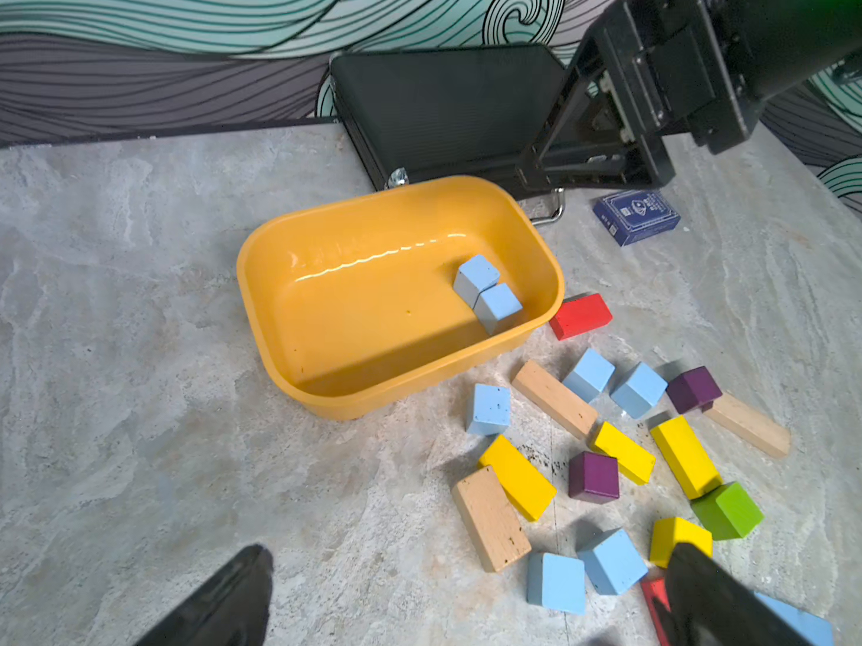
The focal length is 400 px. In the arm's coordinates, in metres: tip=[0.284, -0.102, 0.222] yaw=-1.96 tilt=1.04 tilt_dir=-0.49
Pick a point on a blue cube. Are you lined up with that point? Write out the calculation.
Blue cube: pixel (638, 392)
Spot straight below the gripper: (417, 583)
Gap right in the image: about 0.179 m
Gap up in the image: about 0.133 m
Image right, in the arm's axes = (cos(yaw), sin(yaw)) = (cos(-1.96), sin(-1.96)) = (-0.379, -0.925)
Image up, in the arm's axes = (-sin(yaw), cos(yaw)) = (0.925, -0.379)
Move = gap right * image right + gap up * image up = 0.179 * (-0.379, -0.925) + 0.133 * (0.925, -0.379) = (0.055, -0.216) m
New position = tip + move = (0.284, -0.102) + (0.055, -0.216) = (0.339, -0.318) m
Length of the move = sqrt(0.055^2 + (-0.216)^2) = 0.223 m
Lined up (within 0.02 m)? 0.223 >= 0.02, so no
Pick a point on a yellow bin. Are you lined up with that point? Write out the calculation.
Yellow bin: pixel (363, 325)
Spot straight below the gripper: (417, 583)
Gap right in the image: about -0.062 m
Gap up in the image: about 0.184 m
Image right, in the arm's axes = (cos(yaw), sin(yaw)) = (cos(-1.96), sin(-1.96)) = (-0.379, -0.925)
Image up, in the arm's axes = (-sin(yaw), cos(yaw)) = (0.925, -0.379)
Move = gap right * image right + gap up * image up = -0.062 * (-0.379, -0.925) + 0.184 * (0.925, -0.379) = (0.194, -0.012) m
New position = tip + move = (0.284, -0.102) + (0.194, -0.012) = (0.478, -0.114) m
Length of the move = sqrt(0.194^2 + (-0.012)^2) = 0.194 m
Lined up (within 0.02 m)? 0.194 >= 0.02, so no
